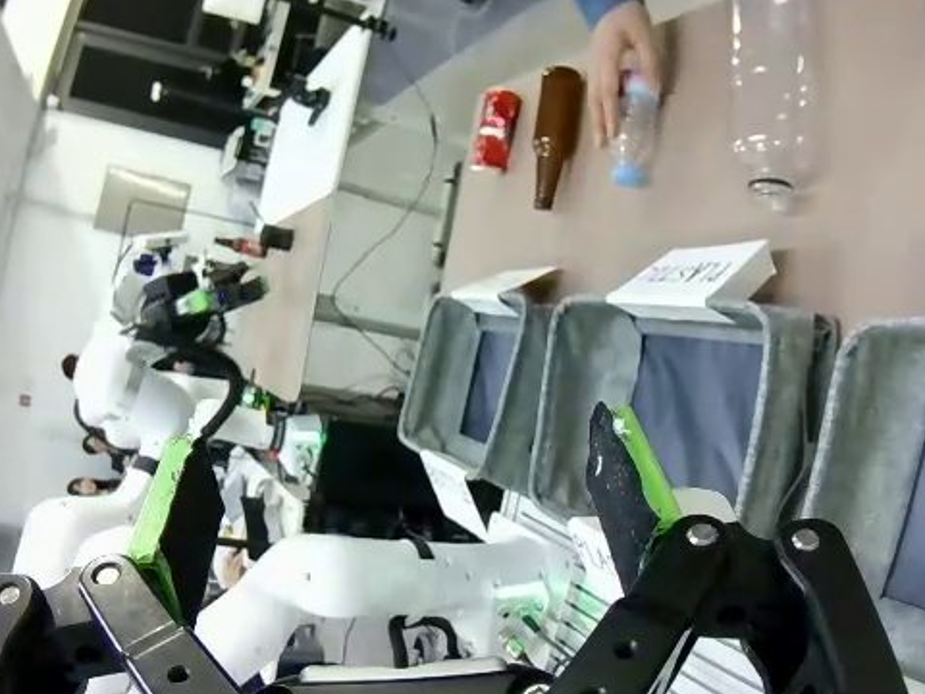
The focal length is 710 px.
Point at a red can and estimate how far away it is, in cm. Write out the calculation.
Position in the image: (496, 128)
Edge pixels: (488, 167), (504, 90)
Size in the image = √((504 - 488)² + (167 - 90)²) = 79 px
True size ≈ 12.4 cm
Depth = focal length × true size / size in the image = 710 × 12.4 / 79 = 111.4 cm
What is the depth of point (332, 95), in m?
2.131
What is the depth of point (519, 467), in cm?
75.2
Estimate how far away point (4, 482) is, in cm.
500.0
